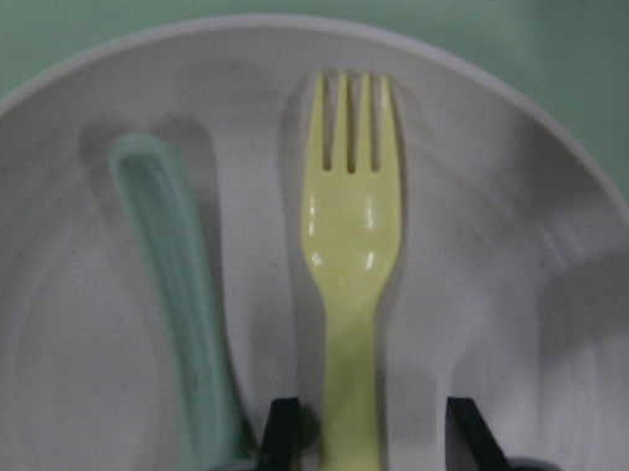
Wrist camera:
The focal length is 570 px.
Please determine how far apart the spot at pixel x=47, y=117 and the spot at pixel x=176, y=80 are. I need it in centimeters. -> 3.0
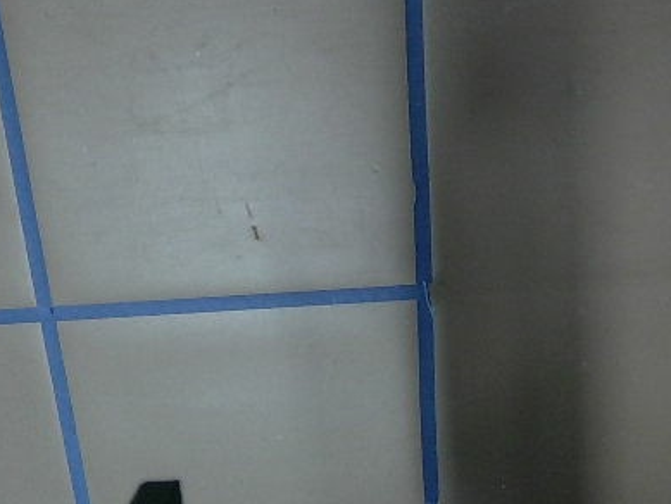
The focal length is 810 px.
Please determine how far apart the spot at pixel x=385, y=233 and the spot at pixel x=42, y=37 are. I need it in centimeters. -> 23.2
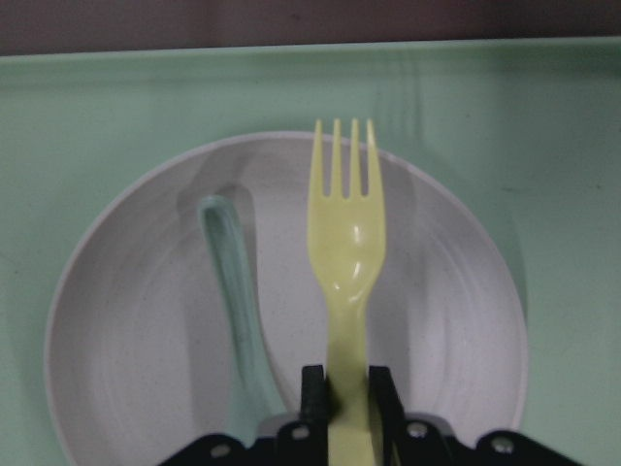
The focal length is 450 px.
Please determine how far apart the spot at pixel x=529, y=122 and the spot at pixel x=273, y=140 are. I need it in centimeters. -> 11.6
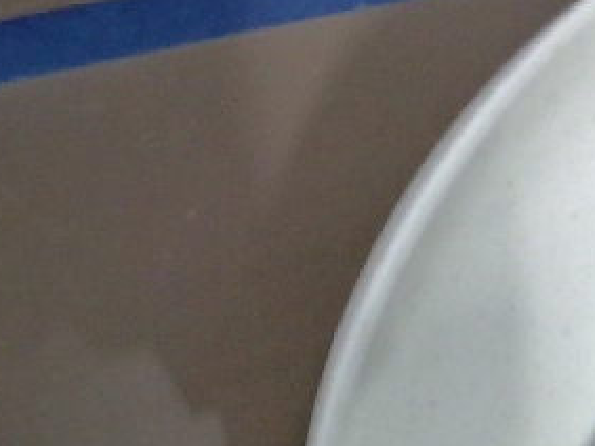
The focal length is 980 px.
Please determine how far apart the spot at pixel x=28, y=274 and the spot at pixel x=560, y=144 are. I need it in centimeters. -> 10.3
